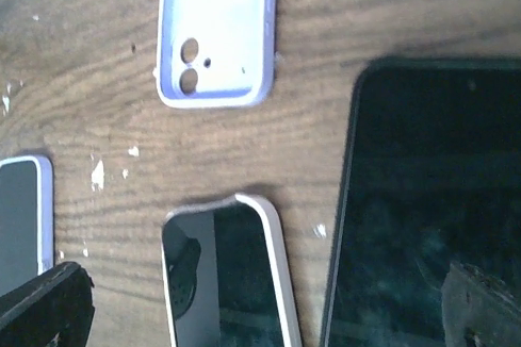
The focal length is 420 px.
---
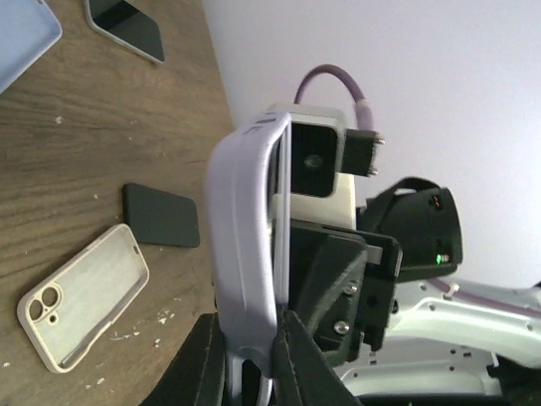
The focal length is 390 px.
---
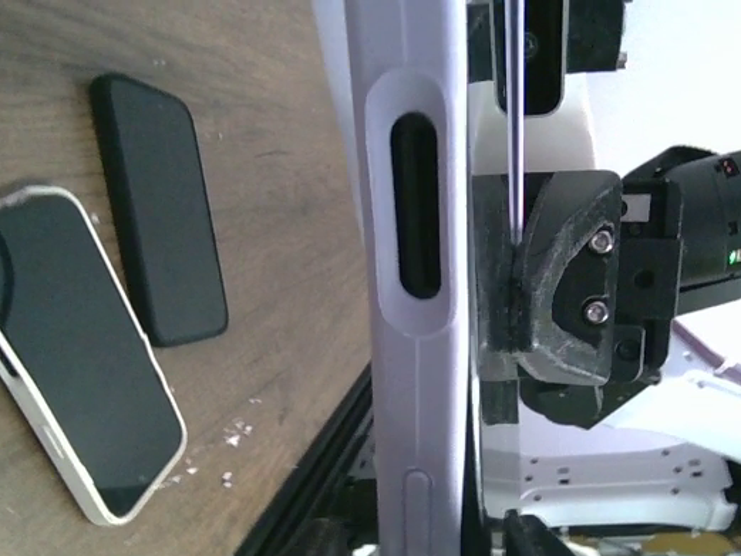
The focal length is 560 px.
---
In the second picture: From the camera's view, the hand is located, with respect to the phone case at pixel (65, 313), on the right.
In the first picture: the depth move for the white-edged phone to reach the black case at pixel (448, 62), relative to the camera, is closer
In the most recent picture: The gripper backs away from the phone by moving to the right.
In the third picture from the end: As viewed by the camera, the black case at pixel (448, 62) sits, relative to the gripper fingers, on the right.
